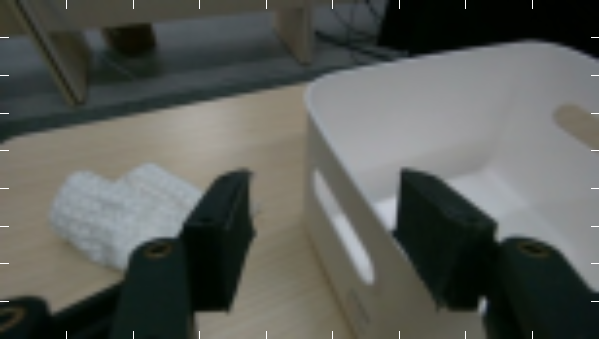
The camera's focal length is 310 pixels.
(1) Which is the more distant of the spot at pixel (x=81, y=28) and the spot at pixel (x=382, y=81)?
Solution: the spot at pixel (x=81, y=28)
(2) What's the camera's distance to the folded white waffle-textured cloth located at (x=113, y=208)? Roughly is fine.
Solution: 0.27 m
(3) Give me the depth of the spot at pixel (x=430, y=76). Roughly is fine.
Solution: 0.27 m
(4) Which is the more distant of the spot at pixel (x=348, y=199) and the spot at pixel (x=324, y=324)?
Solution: the spot at pixel (x=324, y=324)
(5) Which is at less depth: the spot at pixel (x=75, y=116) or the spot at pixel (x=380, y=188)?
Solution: the spot at pixel (x=380, y=188)
